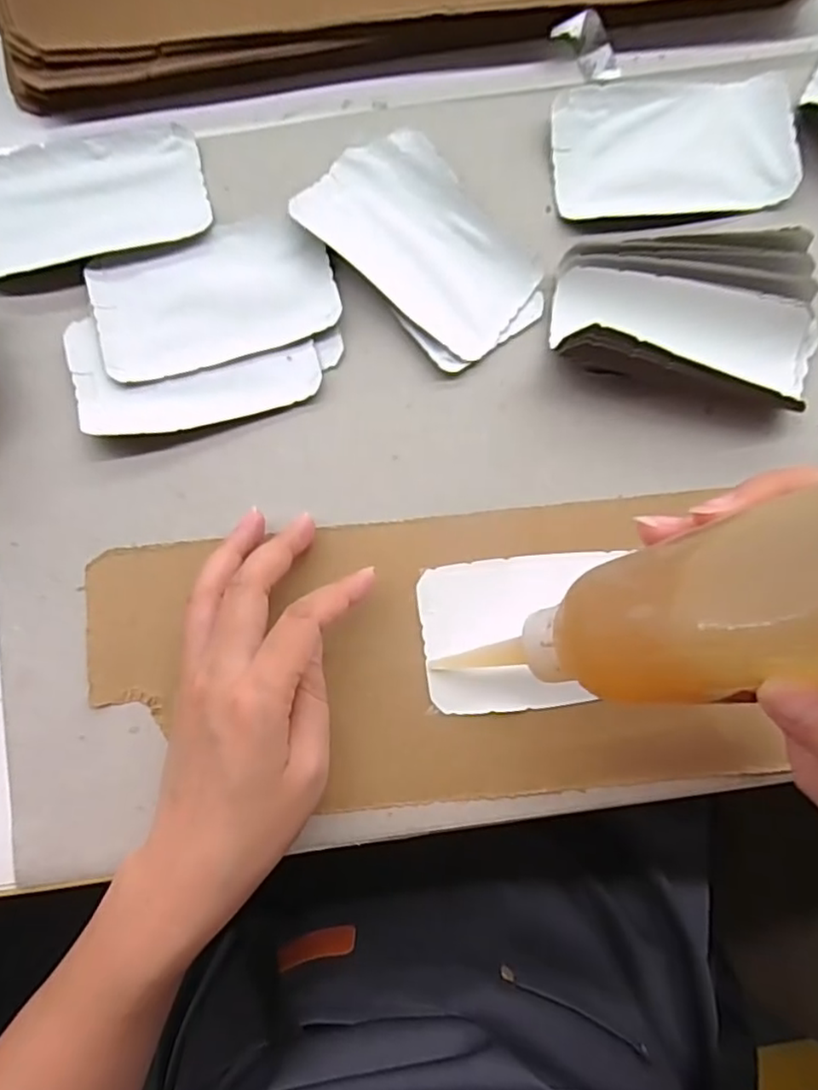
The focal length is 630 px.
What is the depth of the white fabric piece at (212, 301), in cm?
31.3
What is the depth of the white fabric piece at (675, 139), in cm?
31.9
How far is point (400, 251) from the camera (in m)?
0.304
